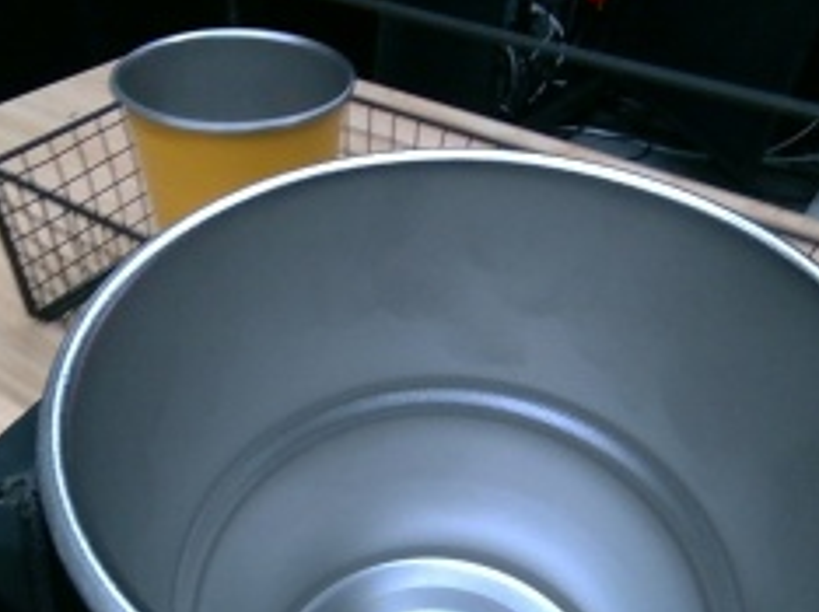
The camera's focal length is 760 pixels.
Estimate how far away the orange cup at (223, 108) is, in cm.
28.2
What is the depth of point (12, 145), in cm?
46.6
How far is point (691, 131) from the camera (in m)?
1.708
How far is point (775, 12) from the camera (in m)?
1.409
